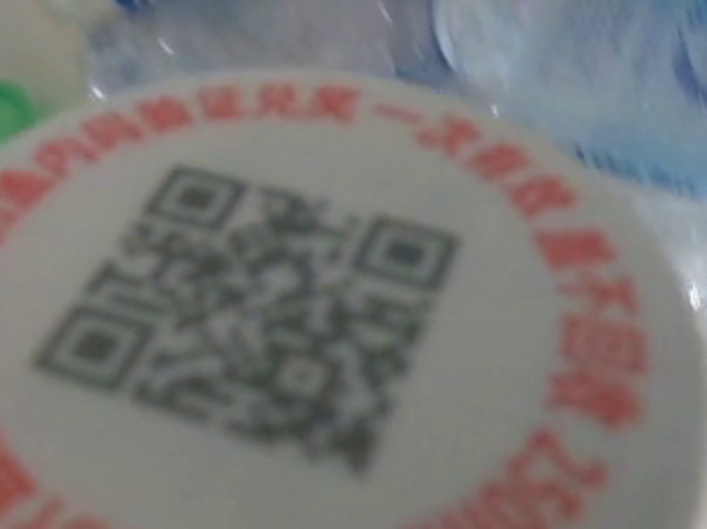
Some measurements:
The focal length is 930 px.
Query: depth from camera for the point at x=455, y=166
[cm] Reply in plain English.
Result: The distance from the camera to the point at x=455, y=166 is 7.0 cm.
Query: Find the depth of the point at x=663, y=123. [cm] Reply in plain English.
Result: Measured from the camera, the point at x=663, y=123 is 23.4 cm away.
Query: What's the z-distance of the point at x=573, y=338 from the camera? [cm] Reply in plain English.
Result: The depth of the point at x=573, y=338 is 6.0 cm.
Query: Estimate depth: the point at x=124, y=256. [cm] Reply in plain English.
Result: The distance between the lens and the point at x=124, y=256 is 6.3 cm.
